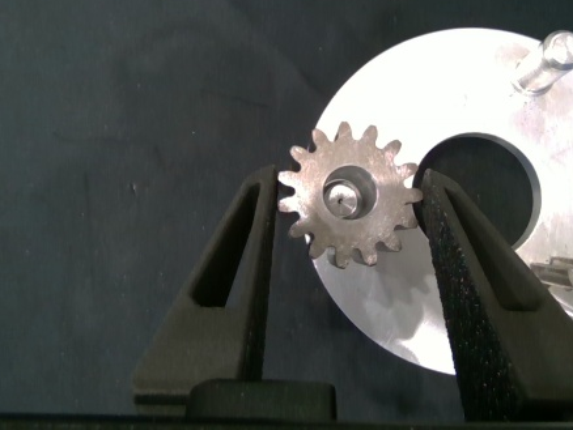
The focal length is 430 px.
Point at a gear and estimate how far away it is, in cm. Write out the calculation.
Pixel: (353, 199)
Edge pixels: (349, 127), (349, 260)
Size in the image = 260 - 127 = 133 px
Real size ≈ 3.6 cm
Distance from the camera = focal length × real size / size in the image = 430 × 3.6 / 133 = 11.6 cm
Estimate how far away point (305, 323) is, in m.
0.170
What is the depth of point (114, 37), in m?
0.183
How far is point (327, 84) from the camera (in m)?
0.178
